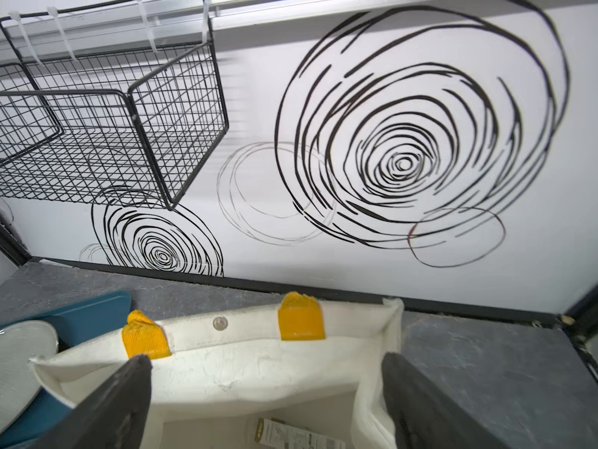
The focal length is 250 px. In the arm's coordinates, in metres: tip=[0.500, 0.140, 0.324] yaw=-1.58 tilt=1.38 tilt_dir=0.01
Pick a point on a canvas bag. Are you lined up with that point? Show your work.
Canvas bag: pixel (344, 322)
Going straight down, the gripper lands: below the picture
Gap right in the picture ≈ 0.054 m
Gap up in the picture ≈ 0.075 m
Picture right, in the arm's axes = (cos(yaw), sin(yaw)) = (cos(-1.58), sin(-1.58)) = (-0.009, -1.000)
Picture up, in the arm's axes = (-sin(yaw), cos(yaw)) = (1.000, -0.009)
Move = gap right × picture right + gap up × picture up = 0.054 × (-0.009, -1.000) + 0.075 × (1.000, -0.009) = (0.075, -0.055) m
New position = tip + move = (0.500, 0.140) + (0.075, -0.055) = (0.575, 0.085) m
Length of the move = √(0.075² + (-0.055)²) = 0.093 m
Lined up (within 0.02 m)? 0.093 ≥ 0.02, so no
